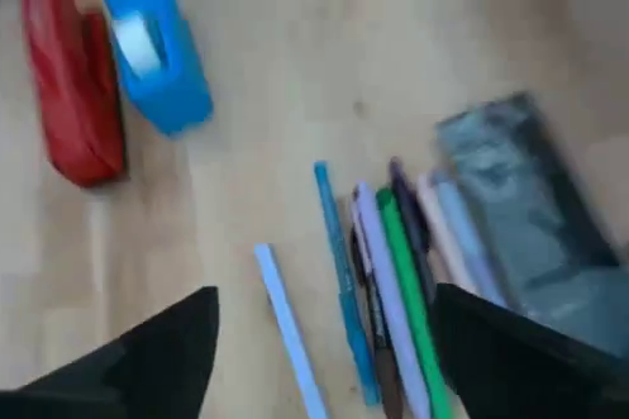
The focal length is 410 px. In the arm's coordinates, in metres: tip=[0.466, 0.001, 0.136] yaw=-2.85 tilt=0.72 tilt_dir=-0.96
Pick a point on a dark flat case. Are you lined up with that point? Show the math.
Dark flat case: pixel (537, 217)
Where the gripper would land if lowered straight down: (370, 334)
Gap right in the picture ~ 0.094 m
Gap up in the picture ~ 0.060 m
Picture right, in the arm's axes = (cos(yaw), sin(yaw)) = (cos(-2.85), sin(-2.85)) = (-0.958, -0.287)
Picture up, in the arm's axes = (-sin(yaw), cos(yaw)) = (0.287, -0.958)
Move = gap right * picture right + gap up * picture up = 0.094 * (-0.958, -0.287) + 0.060 * (0.287, -0.958) = (-0.073, -0.084) m
Target = tip + move = (0.466, 0.001) + (-0.073, -0.084) = (0.393, -0.083) m
Distance to move = sqrt((-0.073)**2 + (-0.084)**2) = 0.111 m
Lined up (within 0.02 m)? 0.111 >= 0.02, so no
